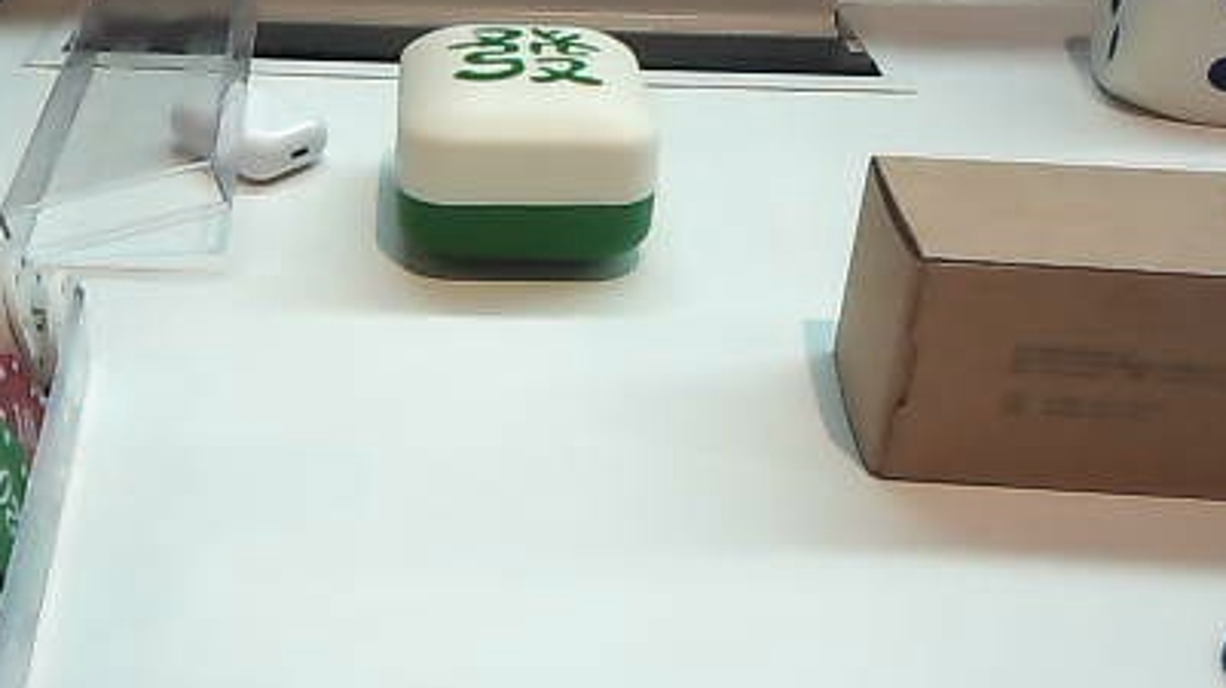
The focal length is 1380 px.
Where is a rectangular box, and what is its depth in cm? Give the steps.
Location: (1056, 328)
Opposite edges: (1116, 492), (1136, 168)
Size in pixels = sqrt((1136 - 1116)^2 + (492 - 168)^2) = 325 px
Actual size ≈ 9.0 cm
Distance = focal length * actual size / size in pixels = 1380 * 9.0 / 325 = 38.2 cm
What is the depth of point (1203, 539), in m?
0.356
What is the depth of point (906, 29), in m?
0.687
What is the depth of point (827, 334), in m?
0.438
